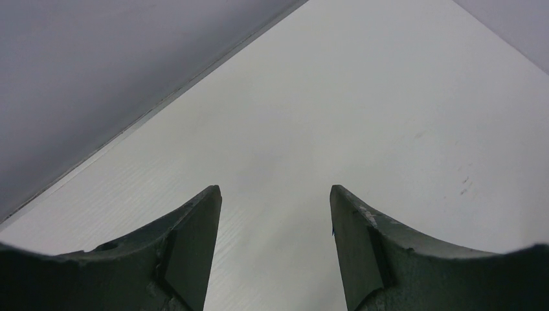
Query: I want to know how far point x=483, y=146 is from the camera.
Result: ~37.1 centimeters
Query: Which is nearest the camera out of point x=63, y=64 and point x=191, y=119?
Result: Point x=63, y=64
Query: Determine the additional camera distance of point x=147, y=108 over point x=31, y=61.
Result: ~12.4 centimeters
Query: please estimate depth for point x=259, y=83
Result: ~36.5 centimeters
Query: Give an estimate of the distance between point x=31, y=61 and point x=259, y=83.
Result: ~22.6 centimeters
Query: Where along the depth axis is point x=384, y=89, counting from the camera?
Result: ~38.1 centimeters
